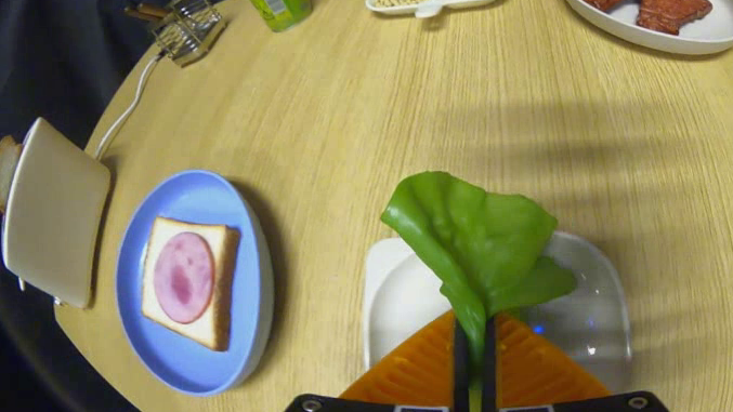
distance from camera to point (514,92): 0.23 meters
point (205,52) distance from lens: 0.47 meters
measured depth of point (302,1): 0.38 meters
